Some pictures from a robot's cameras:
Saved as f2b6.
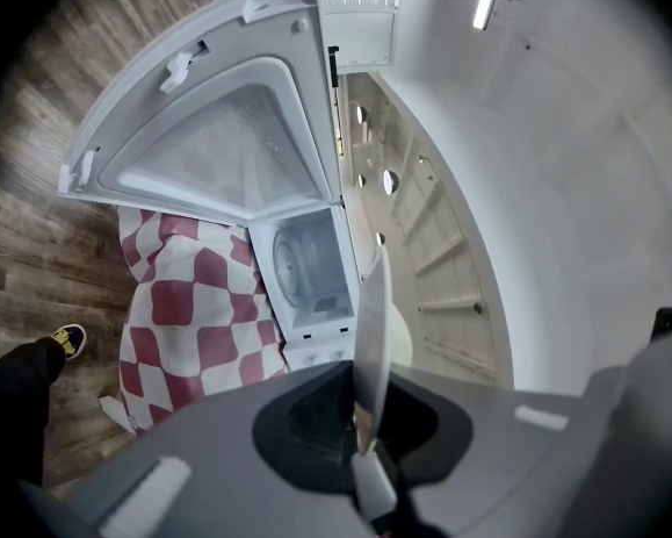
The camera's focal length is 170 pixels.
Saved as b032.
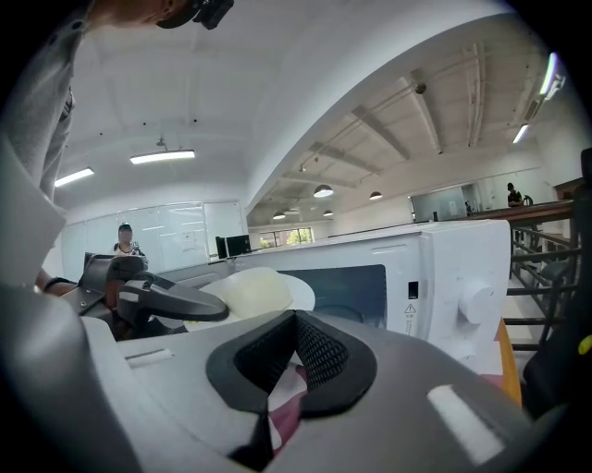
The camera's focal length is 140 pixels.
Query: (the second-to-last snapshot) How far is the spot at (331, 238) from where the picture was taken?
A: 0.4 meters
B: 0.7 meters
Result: B
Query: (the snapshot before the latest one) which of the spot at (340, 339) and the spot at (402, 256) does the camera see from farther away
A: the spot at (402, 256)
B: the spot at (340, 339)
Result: A
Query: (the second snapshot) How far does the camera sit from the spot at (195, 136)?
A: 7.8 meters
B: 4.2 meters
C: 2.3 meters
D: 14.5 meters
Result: C
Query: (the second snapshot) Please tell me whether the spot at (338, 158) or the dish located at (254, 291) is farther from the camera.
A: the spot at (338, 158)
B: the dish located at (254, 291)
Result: A
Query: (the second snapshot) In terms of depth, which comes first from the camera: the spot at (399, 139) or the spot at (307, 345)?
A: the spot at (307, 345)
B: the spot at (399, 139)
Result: A
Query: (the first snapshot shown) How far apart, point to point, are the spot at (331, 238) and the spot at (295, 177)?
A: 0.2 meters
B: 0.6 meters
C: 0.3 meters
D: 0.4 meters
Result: D
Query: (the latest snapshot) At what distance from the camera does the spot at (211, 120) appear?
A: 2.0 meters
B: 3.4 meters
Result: A
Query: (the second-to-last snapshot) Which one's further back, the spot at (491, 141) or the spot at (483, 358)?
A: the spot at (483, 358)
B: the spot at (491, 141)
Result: A
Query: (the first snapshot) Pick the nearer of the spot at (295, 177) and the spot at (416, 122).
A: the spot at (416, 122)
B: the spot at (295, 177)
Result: B
